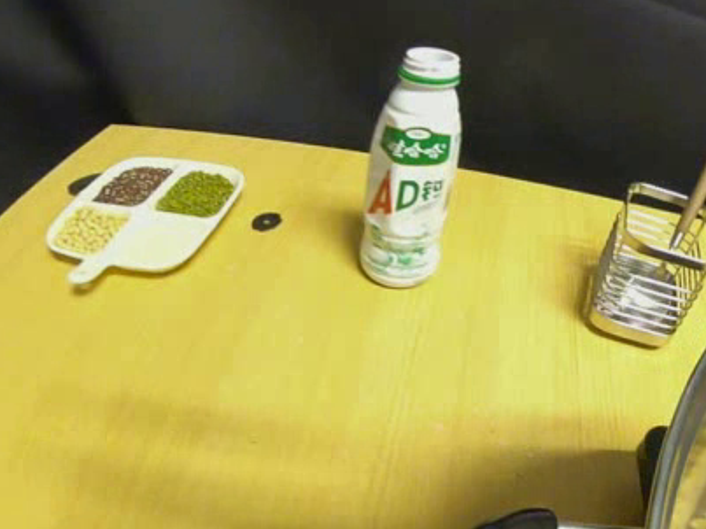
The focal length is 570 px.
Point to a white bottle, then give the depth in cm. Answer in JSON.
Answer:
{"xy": [409, 174], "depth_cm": 37.9}

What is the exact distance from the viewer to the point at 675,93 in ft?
1.863

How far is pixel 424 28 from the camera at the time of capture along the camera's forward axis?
23.45 inches

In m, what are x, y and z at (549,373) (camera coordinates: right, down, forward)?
(0.137, 0.089, 0.374)

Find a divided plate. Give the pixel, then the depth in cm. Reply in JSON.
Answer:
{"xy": [144, 211], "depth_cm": 48.8}

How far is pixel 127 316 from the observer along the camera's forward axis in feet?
1.350

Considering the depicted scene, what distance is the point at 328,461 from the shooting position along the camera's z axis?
0.319 m

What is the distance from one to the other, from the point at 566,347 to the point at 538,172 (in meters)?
0.349

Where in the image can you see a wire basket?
(647, 279)

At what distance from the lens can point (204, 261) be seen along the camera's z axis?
467 millimetres

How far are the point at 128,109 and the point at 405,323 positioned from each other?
1.682 ft

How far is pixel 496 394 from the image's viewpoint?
36.0 centimetres

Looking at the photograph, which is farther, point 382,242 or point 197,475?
point 382,242

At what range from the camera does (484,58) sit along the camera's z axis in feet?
1.973

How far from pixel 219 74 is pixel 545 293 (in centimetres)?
49.0

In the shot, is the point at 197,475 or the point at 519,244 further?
the point at 519,244

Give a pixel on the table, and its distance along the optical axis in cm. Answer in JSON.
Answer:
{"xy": [135, 463], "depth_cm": 31.1}

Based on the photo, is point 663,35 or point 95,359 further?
point 663,35

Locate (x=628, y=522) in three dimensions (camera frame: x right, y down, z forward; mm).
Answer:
(153, 176, 270)

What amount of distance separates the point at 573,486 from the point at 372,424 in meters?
0.133

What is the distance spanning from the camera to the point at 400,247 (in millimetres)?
421
